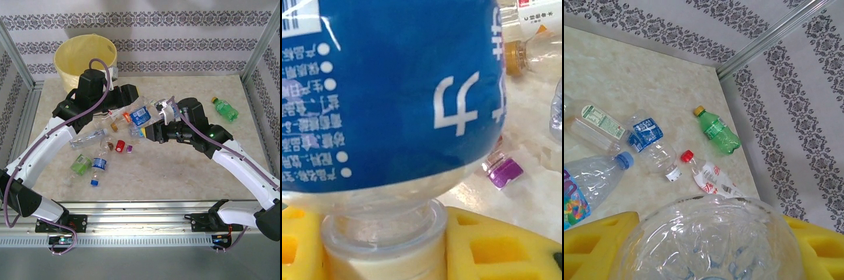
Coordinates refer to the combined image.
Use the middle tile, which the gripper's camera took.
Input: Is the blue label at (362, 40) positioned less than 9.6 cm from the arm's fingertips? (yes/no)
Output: yes
